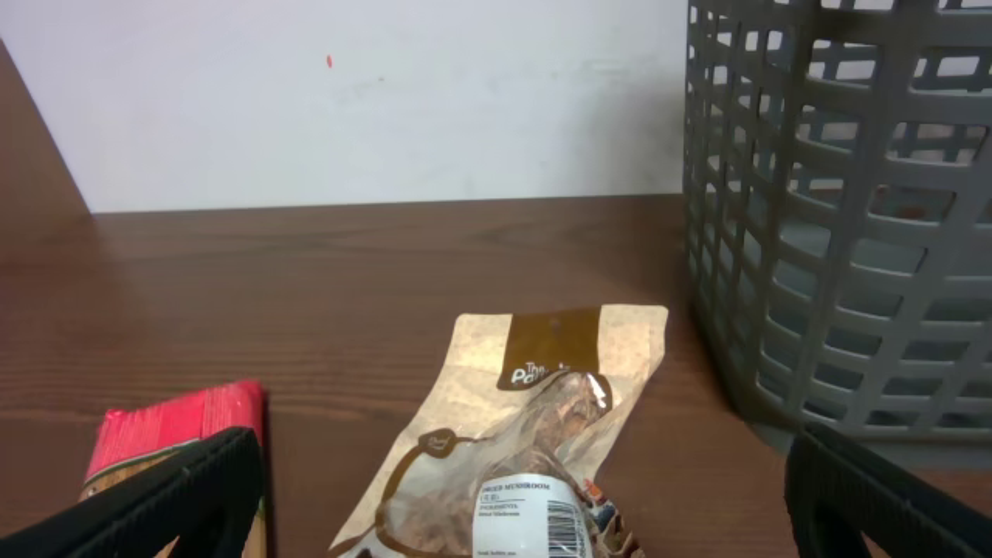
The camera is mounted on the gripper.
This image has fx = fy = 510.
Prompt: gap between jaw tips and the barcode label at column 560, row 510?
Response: 133 millimetres

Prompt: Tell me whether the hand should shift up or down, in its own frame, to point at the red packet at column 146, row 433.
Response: down

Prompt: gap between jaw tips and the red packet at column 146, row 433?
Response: 278 millimetres

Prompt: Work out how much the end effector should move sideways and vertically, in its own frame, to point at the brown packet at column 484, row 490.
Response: left 6 millimetres / down 110 millimetres

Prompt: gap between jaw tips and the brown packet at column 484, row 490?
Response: 142 millimetres

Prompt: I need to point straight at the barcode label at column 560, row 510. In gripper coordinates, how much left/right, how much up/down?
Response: right 26 millimetres / down 106 millimetres

